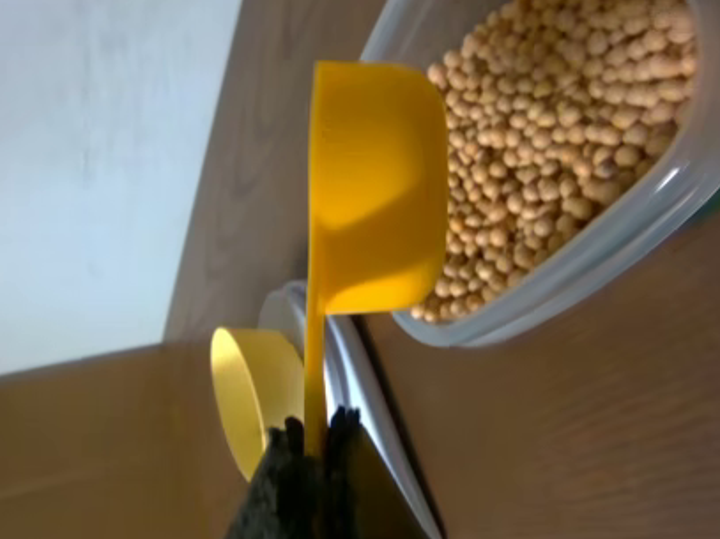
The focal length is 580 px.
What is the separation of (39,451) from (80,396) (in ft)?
0.402

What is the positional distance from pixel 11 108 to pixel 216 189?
23.3 cm

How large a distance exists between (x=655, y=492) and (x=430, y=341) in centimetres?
10.7

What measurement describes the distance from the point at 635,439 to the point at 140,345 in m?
1.109

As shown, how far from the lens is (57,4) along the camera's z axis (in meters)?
0.454

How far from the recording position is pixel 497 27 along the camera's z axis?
0.684ft

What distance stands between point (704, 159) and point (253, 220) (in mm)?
487

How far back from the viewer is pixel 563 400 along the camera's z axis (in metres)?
0.265

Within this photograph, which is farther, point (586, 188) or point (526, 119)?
point (526, 119)

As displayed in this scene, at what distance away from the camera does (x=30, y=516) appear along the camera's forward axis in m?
0.976

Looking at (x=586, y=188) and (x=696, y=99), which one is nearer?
(x=696, y=99)

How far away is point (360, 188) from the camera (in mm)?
108

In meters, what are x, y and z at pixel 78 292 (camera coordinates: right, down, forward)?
(-0.457, 0.038, 0.891)

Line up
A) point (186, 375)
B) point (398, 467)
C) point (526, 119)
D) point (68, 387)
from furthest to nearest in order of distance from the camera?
point (68, 387)
point (186, 375)
point (398, 467)
point (526, 119)

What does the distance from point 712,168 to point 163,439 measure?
116.2 centimetres

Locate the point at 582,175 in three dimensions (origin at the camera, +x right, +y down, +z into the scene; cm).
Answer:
(6.8, -2.9, 18.4)

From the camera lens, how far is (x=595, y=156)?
0.180 metres

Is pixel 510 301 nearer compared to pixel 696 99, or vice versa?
pixel 696 99

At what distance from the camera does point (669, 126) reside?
16.5 centimetres

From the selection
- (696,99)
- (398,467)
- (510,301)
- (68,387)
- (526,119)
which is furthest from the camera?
(68,387)

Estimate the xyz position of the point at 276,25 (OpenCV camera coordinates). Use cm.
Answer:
(-6.8, -19.9, 46.0)

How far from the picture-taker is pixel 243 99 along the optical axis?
0.551 metres

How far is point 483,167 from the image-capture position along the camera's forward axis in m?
0.215
